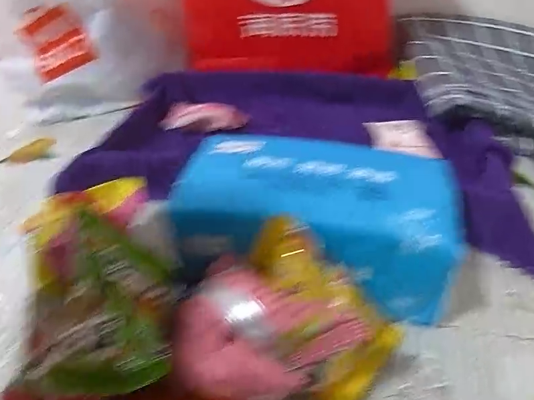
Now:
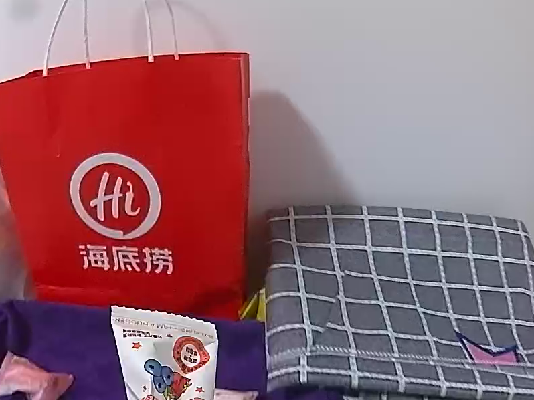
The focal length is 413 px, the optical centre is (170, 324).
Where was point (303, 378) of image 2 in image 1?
[460, 101]
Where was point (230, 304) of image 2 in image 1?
[380, 68]
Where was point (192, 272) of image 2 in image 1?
[348, 35]
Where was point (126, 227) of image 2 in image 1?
out of view
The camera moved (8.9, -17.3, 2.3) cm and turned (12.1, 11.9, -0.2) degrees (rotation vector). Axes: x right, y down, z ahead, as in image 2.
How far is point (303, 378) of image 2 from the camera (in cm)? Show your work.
Match in image 1: (460, 101)
Lens distortion: too large to triangulate
Estimated depth ≈ 30.9 cm
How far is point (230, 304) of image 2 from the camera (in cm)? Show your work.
Match in image 1: (380, 68)
Lens distortion: too large to triangulate
Estimated depth ≈ 40.3 cm
